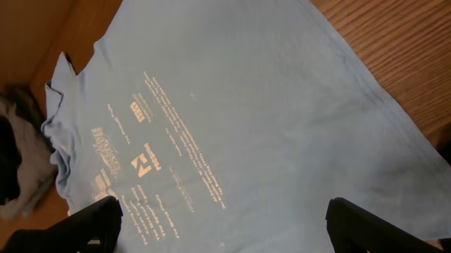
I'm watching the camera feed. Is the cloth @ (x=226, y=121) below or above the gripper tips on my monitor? Above.
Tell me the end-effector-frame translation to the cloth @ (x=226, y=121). 0.3 centimetres right; 6.3 centimetres down; 23.6 centimetres forward.
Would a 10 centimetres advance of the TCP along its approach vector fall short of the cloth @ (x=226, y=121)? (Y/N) Y.
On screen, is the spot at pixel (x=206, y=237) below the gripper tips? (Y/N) Y.
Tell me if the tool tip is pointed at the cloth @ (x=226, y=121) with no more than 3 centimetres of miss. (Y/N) N.
